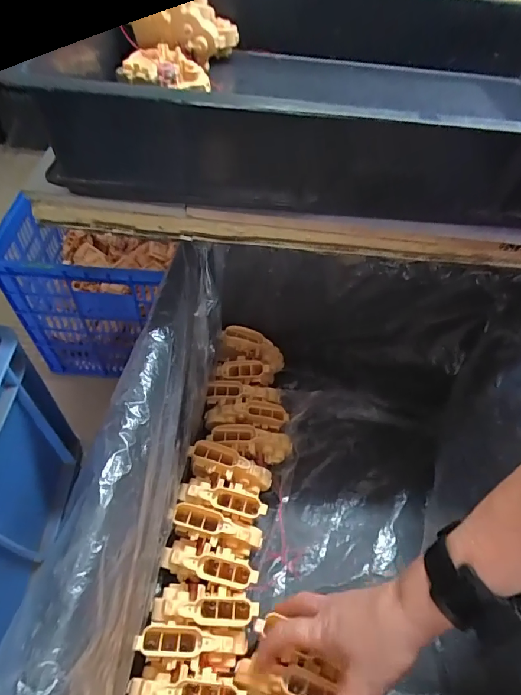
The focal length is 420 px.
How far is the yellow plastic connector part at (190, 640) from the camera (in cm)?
39.0
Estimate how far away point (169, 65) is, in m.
0.49
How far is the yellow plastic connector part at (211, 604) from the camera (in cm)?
40.7
